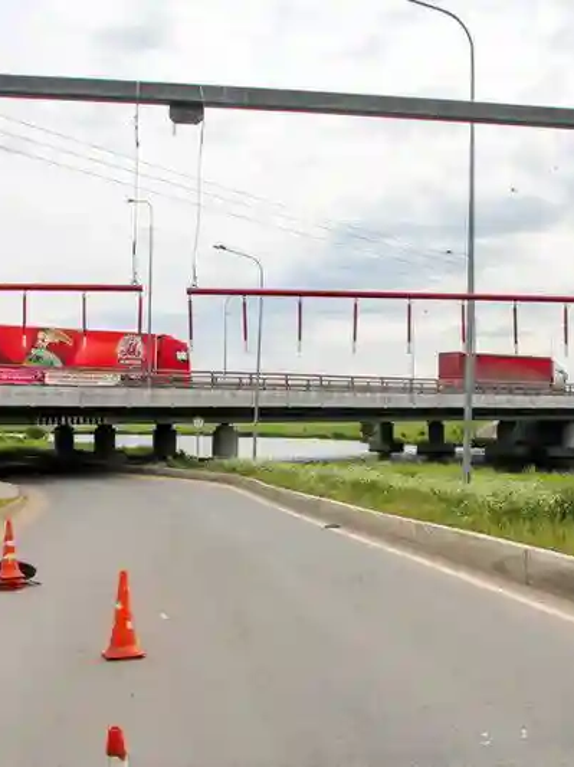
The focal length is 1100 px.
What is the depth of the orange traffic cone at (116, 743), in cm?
469.5
